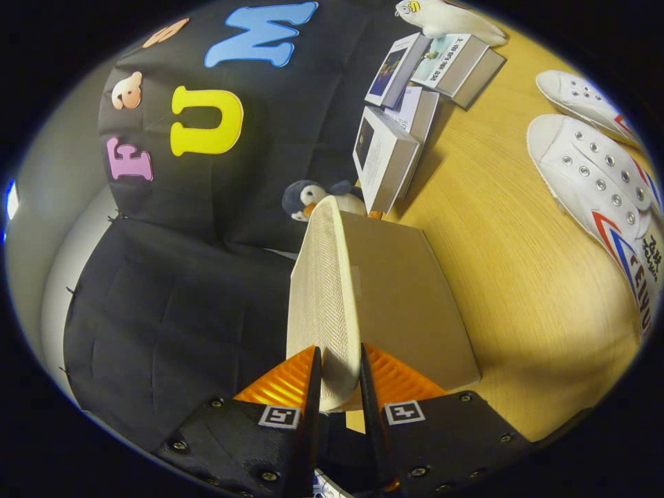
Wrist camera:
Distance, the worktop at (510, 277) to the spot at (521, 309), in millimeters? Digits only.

41

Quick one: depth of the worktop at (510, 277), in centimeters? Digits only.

17.8

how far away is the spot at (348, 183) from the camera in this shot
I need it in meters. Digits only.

0.496

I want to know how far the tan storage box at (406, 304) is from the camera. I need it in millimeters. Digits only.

201

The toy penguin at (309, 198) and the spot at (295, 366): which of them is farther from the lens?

toy penguin at (309, 198)

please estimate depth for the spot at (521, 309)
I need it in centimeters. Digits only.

15.4

